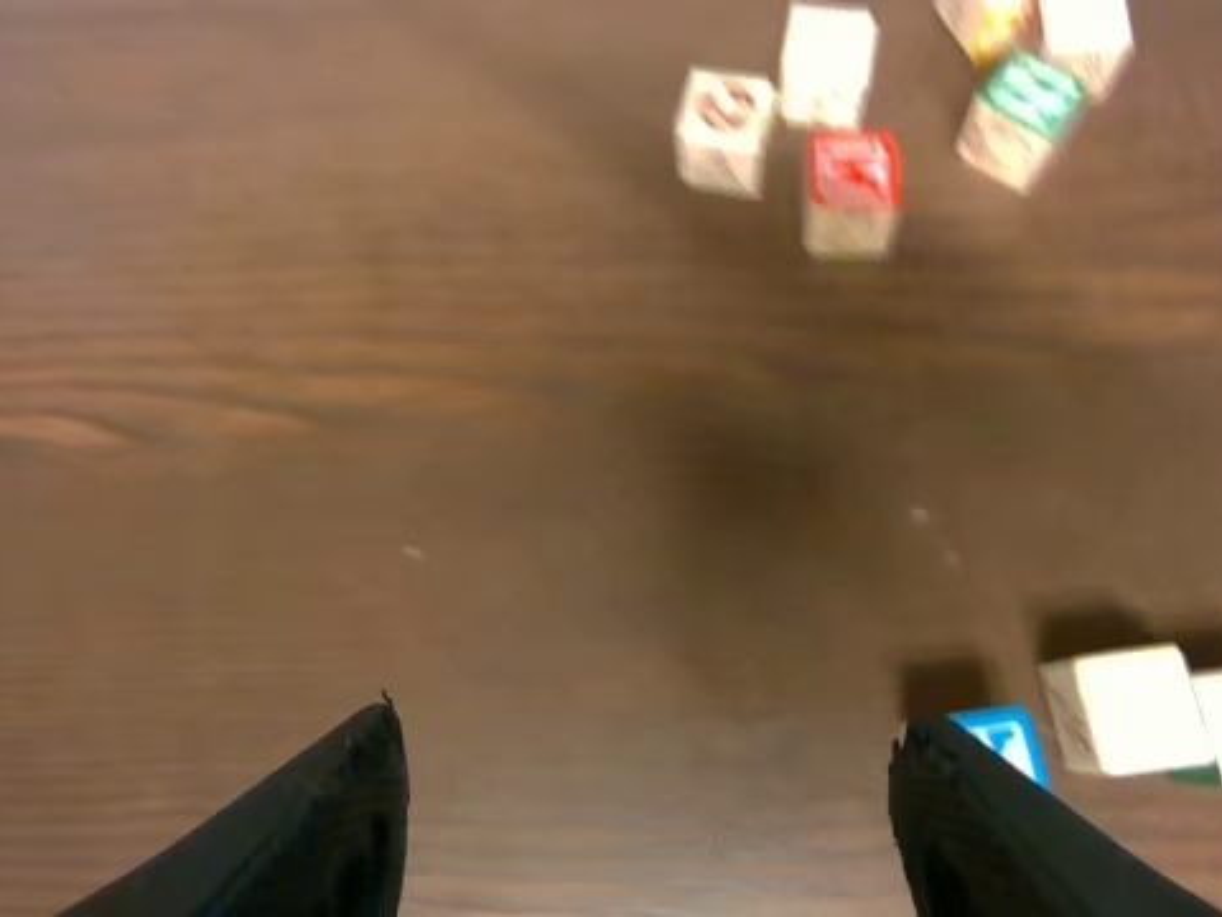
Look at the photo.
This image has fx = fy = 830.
Input: If pixels are streamed from the bottom row upward, does the green-bordered white block at column 1027, row 110 arrive after the bright blue block at column 1004, row 717?
Output: yes
Input: Would lifting the green-bordered white block at column 1027, row 110 straight up in the picture leave it on the right side of the image?
Output: yes
